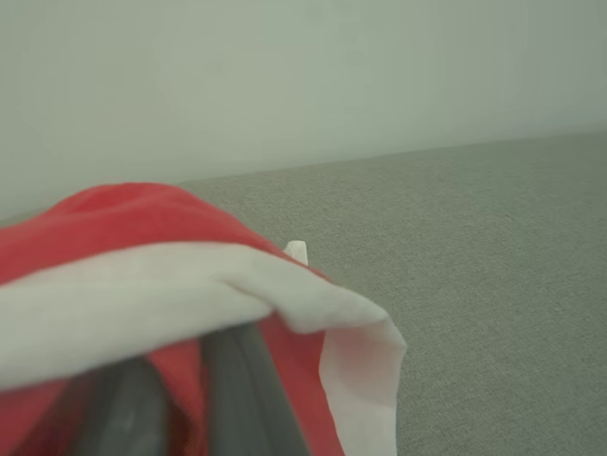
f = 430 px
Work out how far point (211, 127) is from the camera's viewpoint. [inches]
Approx. 16.1in.
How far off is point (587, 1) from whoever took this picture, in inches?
Approx. 19.0in.
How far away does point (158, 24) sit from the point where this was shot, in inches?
Approx. 12.9in.
